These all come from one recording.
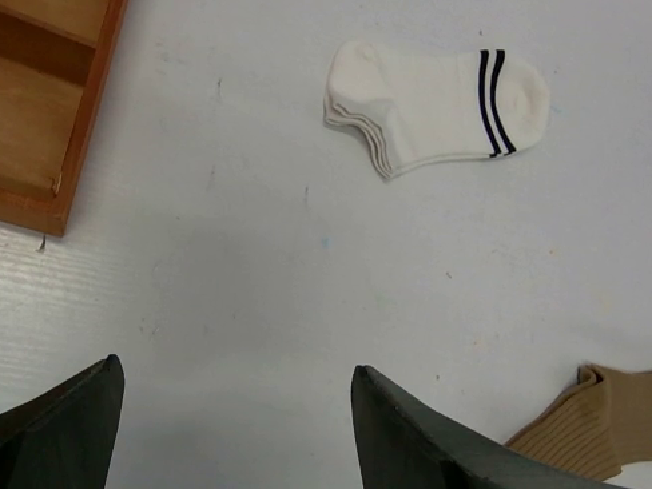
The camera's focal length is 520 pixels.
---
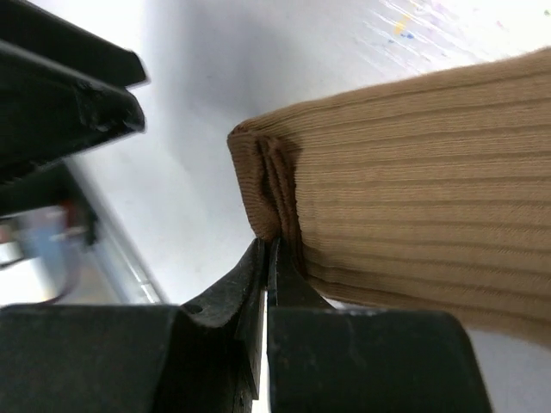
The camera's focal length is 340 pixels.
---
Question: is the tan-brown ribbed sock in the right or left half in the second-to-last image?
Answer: right

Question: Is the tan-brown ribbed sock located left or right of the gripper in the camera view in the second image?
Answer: right

